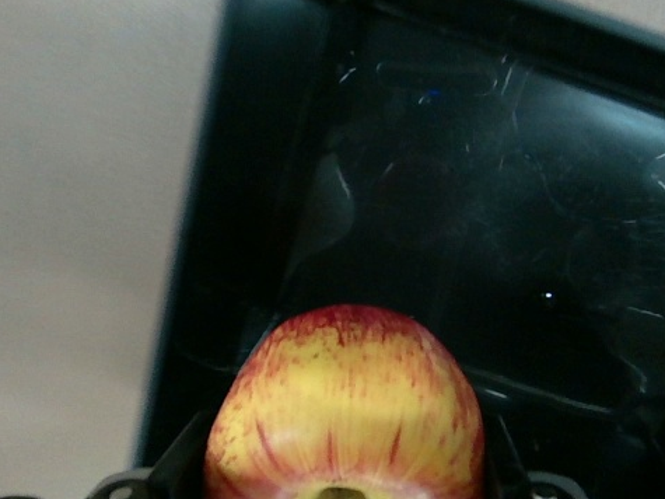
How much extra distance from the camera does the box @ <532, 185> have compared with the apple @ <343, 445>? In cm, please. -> I'd say 14 cm.
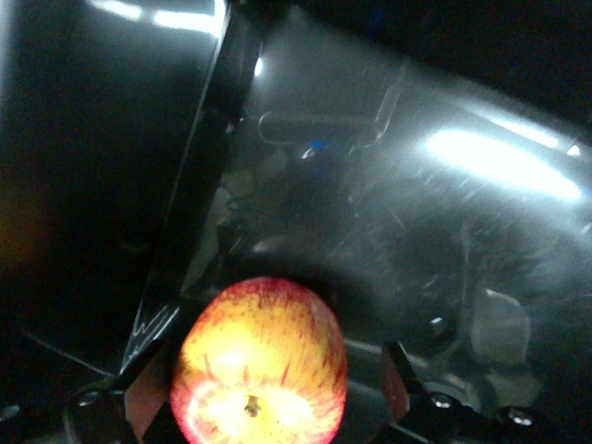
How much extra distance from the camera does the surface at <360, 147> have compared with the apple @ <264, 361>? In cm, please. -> I'd say 4 cm.
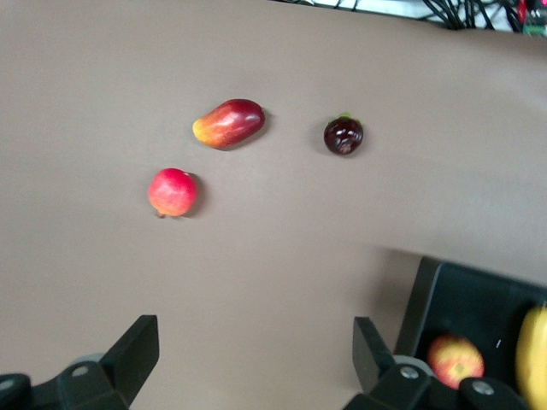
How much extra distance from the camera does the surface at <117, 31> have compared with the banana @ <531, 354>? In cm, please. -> I'd say 11 cm.
